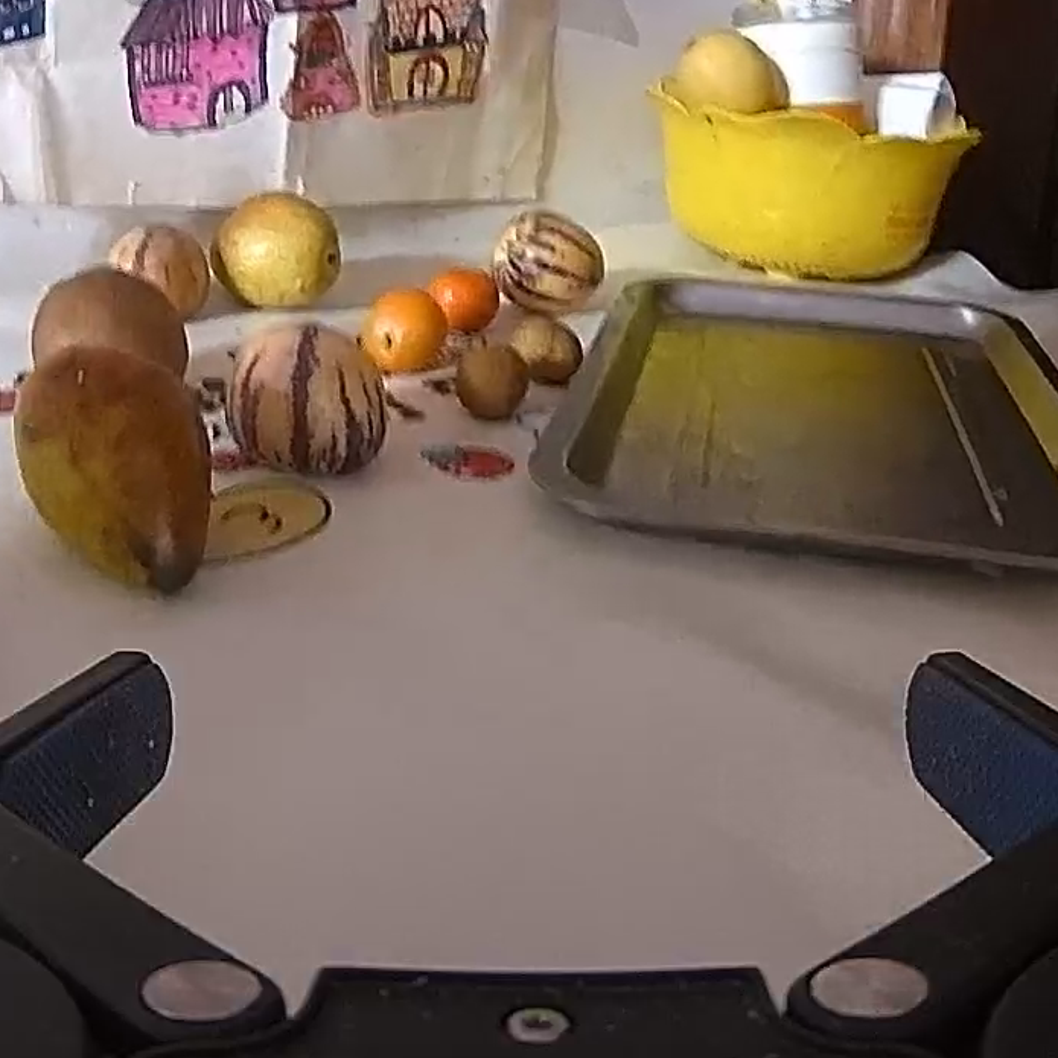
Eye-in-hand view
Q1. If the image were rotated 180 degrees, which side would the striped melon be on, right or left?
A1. right

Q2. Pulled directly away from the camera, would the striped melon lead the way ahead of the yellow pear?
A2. no

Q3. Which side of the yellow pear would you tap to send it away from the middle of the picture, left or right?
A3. right

